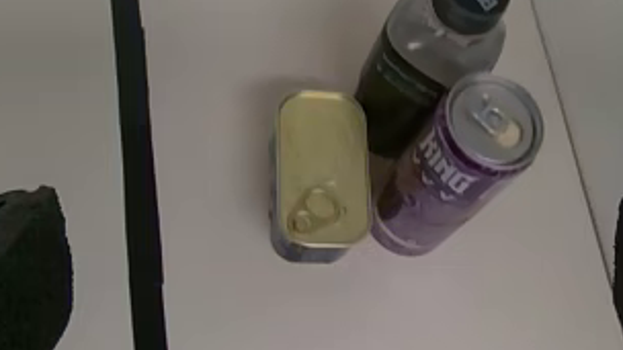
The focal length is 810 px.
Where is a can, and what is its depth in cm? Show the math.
Pixel: (478, 142)
Edges: (416, 139), (493, 197)
Size in pixels = √((493 - 416)² + (197 - 139)²) = 96 px
True size ≈ 5.1 cm
Depth = focal length · true size / size in pixels = 810 · 5.1 / 96 = 43.0 cm
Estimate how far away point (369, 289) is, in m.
0.515
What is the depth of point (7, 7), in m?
0.519
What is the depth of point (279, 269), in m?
0.503
